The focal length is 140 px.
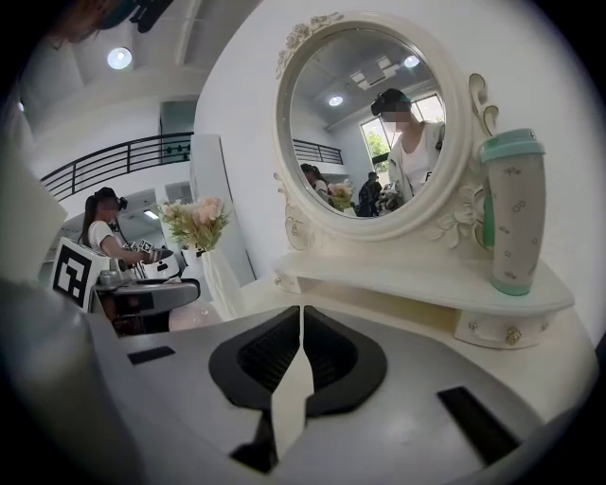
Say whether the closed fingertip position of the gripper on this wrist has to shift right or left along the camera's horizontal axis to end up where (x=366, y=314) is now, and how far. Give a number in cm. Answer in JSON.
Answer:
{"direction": "right", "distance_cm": 14.1}

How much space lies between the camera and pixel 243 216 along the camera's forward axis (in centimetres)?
97.4

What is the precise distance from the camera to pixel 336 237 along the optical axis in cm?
40.2

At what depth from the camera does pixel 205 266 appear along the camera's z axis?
0.971 ft

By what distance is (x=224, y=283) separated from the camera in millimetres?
303

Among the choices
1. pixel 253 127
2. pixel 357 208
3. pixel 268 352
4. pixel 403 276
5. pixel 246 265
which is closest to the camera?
pixel 268 352

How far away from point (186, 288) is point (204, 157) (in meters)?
1.252

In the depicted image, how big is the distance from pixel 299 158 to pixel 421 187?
0.363m

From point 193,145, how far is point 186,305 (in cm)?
133.7

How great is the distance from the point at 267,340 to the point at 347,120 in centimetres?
43.6

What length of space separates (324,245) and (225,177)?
105.8 cm

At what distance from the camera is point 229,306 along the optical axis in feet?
1.007

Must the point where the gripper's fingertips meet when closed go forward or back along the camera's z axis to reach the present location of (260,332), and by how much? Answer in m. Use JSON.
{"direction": "back", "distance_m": 0.042}

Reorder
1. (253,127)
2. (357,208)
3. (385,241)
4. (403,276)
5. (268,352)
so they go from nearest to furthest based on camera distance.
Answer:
(268,352) < (403,276) < (385,241) < (357,208) < (253,127)

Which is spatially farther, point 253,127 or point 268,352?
point 253,127

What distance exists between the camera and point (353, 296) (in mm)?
349

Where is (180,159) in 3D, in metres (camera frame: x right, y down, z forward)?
(-2.702, -1.763, 2.302)

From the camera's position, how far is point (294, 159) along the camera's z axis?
0.444m

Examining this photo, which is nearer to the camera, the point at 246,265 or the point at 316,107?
the point at 316,107

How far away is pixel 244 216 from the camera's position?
0.956m

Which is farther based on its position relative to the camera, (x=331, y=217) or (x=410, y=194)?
(x=331, y=217)

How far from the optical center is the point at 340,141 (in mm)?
324

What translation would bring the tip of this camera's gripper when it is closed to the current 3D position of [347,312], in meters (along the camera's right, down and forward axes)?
(0.107, 0.111, 0.193)

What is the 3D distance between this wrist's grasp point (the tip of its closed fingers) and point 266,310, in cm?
32.5

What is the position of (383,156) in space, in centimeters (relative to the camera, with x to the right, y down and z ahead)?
(17.3, -18.3, 26.5)

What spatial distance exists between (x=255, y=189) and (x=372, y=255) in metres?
0.657

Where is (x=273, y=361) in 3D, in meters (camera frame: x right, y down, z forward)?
(-0.017, 0.068, 0.065)
